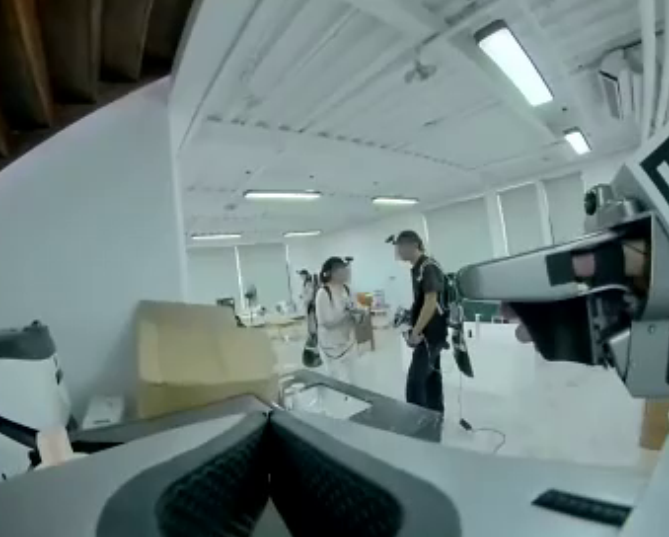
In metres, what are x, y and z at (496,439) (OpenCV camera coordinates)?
(1.579, 1.555, 2.537)

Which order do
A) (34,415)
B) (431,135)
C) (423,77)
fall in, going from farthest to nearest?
(431,135) > (423,77) > (34,415)

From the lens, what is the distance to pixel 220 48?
125.4cm

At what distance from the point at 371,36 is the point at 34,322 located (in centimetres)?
248.5

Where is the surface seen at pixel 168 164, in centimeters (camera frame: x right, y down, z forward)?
(-95.5, -63.2, 152.4)

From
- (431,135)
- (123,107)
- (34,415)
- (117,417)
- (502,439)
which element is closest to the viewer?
(34,415)

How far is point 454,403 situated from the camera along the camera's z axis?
3.250 m

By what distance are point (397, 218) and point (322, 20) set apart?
490.7cm

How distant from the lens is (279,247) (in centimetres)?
615.1

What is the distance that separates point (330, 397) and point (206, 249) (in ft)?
15.708

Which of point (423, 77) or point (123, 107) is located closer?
point (123, 107)

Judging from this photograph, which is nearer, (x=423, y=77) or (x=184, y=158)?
(x=423, y=77)

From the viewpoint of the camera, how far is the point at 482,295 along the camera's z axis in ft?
0.584

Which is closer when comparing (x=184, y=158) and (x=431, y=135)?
(x=184, y=158)

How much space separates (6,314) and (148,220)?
0.912 metres

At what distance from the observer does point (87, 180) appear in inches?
46.24

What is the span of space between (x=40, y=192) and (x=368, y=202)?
518.3cm

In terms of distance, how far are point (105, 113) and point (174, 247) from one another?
34.87 inches

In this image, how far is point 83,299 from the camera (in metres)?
1.156

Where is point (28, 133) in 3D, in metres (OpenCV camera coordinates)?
(-1.453, -0.703, 0.900)

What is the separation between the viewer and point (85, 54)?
0.810m

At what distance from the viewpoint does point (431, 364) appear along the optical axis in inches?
90.55

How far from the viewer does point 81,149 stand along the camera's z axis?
1.141 meters
